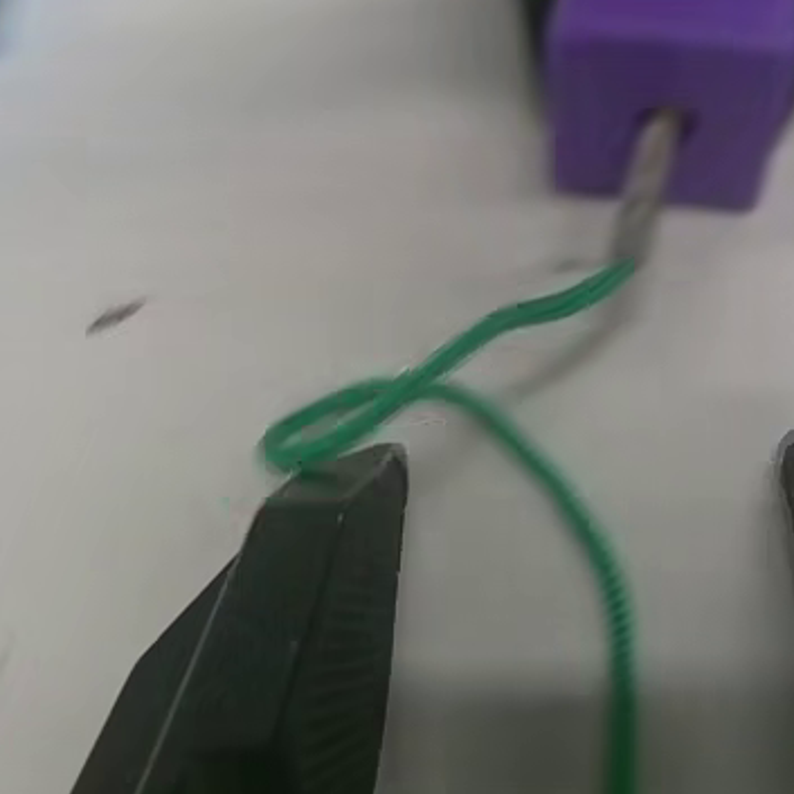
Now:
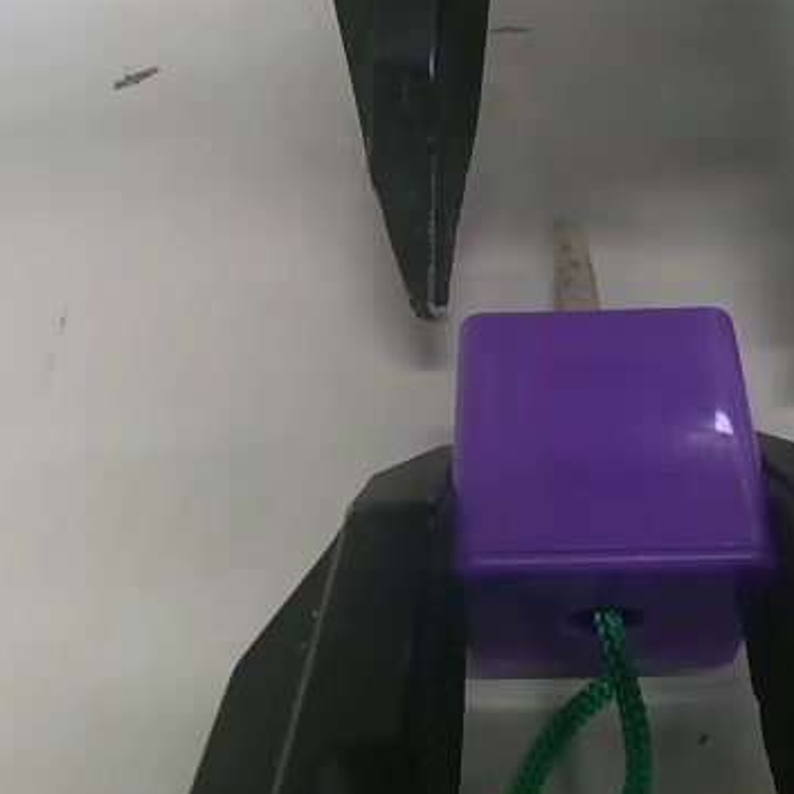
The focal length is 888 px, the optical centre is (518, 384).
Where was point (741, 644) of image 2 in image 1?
on the gripper
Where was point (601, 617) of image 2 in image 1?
on the gripper
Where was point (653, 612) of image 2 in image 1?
on the gripper
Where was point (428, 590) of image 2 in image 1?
on the gripper
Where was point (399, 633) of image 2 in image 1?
on the gripper
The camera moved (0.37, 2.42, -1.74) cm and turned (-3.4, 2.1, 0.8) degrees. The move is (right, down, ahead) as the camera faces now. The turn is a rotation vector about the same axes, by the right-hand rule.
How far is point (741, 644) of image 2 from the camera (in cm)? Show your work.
In image 1: it moves with the camera, so can't triangulate
Estimated depth ≈ 8.9 cm
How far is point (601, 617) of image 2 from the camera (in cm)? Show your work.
In image 1: it moves with the camera, so can't triangulate
Estimated depth ≈ 8.2 cm
